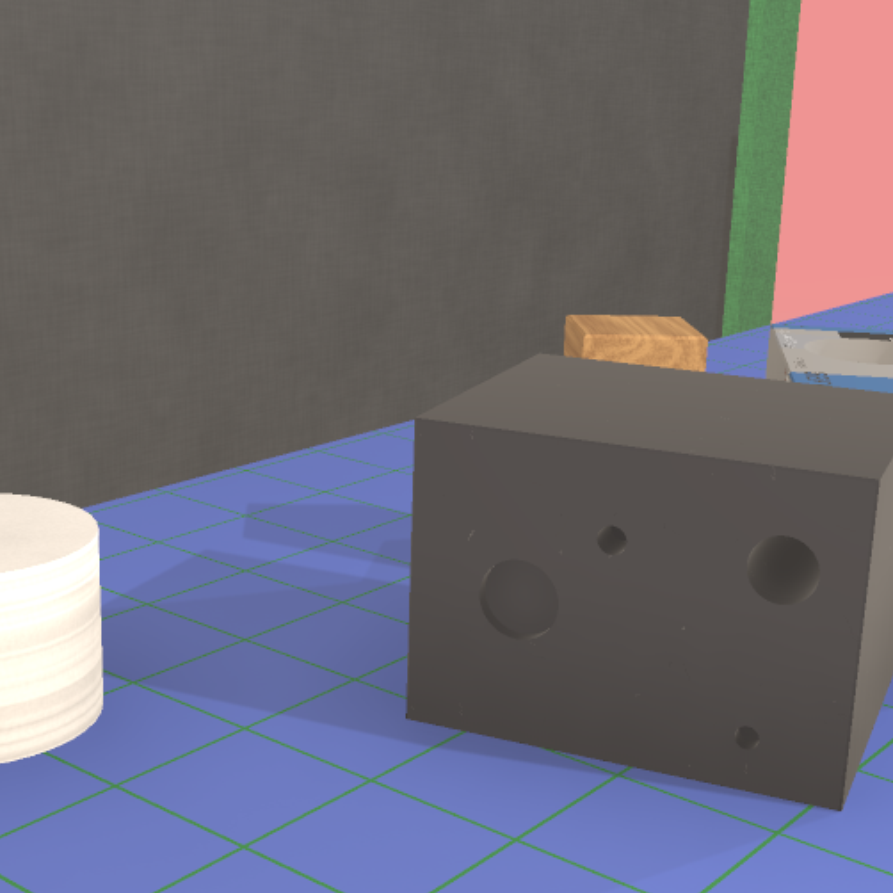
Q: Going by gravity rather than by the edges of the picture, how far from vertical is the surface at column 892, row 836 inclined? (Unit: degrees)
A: 90°.
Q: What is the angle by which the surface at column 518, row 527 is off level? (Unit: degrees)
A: 90°.
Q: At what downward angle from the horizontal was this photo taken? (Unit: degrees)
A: 15°.
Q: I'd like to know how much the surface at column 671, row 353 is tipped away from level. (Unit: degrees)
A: 90°.
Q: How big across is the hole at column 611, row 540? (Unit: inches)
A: 0.2in.
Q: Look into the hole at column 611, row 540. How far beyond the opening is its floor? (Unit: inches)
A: 0.4in.
